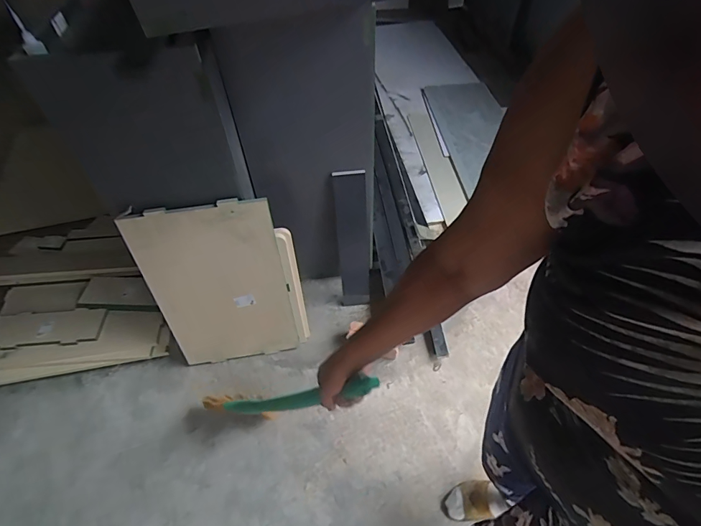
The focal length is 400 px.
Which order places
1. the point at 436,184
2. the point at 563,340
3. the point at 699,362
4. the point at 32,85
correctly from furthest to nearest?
the point at 436,184, the point at 32,85, the point at 563,340, the point at 699,362

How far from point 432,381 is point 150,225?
35.74 inches

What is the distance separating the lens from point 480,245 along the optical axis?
0.364 meters

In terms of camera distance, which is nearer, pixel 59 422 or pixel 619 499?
pixel 619 499

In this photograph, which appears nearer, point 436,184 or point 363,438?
point 363,438

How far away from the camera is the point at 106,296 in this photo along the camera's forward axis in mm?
1304

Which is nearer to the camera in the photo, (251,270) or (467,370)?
(251,270)

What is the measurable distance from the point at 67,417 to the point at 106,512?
29.1 centimetres

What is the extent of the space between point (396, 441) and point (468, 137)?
1.345 m

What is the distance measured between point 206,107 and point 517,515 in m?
0.921

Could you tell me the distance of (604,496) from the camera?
307 mm

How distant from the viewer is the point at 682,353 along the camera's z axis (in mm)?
197

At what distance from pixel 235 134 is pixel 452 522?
1.097 meters

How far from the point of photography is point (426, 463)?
3.642 feet

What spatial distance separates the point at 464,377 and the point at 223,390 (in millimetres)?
746

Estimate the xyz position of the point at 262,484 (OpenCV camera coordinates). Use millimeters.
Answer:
(-233, 589, 1073)

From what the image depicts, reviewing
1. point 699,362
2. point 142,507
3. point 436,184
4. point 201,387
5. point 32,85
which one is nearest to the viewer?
point 699,362

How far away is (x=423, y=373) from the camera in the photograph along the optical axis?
1267 millimetres

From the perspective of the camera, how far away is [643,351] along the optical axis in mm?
212

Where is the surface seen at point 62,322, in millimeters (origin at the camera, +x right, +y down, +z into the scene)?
(-883, 183, 1248)

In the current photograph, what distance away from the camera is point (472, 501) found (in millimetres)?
1018

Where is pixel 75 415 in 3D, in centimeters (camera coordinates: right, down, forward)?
(-77.4, 42.9, 114.5)

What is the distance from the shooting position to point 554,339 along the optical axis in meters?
0.261
